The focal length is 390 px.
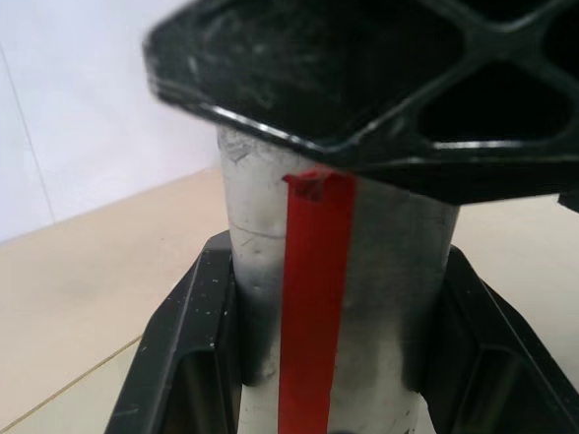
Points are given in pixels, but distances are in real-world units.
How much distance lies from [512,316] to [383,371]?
24 millimetres

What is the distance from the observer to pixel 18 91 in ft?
1.70

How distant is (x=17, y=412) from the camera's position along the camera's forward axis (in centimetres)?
23.1

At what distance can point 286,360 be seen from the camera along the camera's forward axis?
0.07m

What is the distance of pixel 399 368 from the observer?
0.07 metres

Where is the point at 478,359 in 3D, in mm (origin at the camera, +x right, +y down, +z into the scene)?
(29, 22, 60)

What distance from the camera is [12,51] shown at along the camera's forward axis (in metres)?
0.50

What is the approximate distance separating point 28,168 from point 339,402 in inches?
24.19

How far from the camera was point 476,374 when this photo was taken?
0.06m

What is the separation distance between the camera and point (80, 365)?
267mm

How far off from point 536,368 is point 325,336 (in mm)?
32

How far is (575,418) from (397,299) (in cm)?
2.8

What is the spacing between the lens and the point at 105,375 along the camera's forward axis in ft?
0.84

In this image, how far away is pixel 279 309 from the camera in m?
0.07

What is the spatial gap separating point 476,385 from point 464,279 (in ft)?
0.06

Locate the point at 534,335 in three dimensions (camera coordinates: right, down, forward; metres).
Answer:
(0.040, 0.019, 0.063)

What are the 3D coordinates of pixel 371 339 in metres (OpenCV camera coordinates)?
(0.014, 0.020, 0.064)
